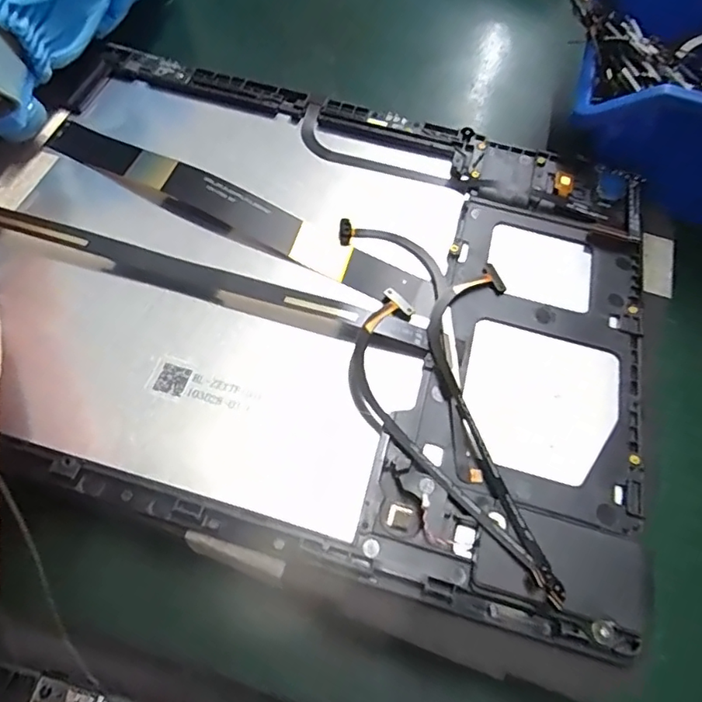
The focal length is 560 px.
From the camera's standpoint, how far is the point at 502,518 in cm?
13.4

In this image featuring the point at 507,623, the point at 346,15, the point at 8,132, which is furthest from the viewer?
the point at 346,15

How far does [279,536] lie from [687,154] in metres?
0.179

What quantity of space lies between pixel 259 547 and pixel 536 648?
66 mm

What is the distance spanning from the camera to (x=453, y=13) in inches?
13.15

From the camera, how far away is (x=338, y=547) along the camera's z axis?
131mm

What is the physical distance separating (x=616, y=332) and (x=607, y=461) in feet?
0.128

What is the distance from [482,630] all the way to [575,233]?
0.120m

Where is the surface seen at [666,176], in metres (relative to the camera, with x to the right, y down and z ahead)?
(0.117, -0.065, 0.198)

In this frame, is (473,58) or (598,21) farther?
(473,58)

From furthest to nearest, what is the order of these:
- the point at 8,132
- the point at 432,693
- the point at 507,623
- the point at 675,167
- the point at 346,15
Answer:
the point at 346,15, the point at 675,167, the point at 8,132, the point at 432,693, the point at 507,623

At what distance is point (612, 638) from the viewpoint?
0.126 metres

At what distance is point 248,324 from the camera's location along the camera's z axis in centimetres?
16.7

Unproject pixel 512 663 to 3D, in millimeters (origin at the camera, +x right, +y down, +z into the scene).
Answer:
(35, 67, 128)

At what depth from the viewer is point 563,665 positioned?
5.05 inches

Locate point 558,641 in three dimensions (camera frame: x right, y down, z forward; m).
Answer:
(0.046, 0.063, 0.129)

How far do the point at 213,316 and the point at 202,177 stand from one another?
0.046 meters

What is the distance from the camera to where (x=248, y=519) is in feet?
0.438

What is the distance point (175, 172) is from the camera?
17.9cm

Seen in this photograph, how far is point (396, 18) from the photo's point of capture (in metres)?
0.364

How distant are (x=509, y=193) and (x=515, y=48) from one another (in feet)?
0.661

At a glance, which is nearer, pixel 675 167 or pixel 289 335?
pixel 289 335

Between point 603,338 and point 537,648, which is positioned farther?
point 603,338
